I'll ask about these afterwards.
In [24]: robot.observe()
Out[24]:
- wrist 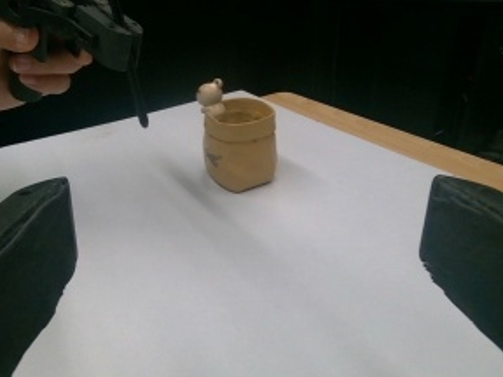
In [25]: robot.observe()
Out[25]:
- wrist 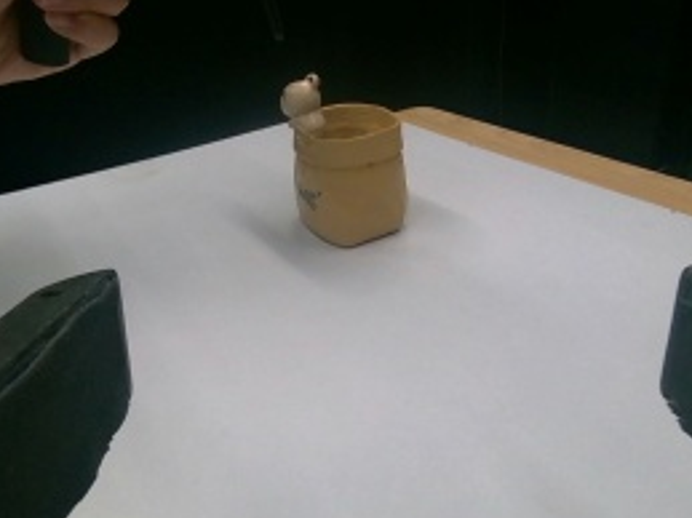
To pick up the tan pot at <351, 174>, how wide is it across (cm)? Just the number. 7.0
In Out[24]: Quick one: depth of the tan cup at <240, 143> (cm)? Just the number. 36.6
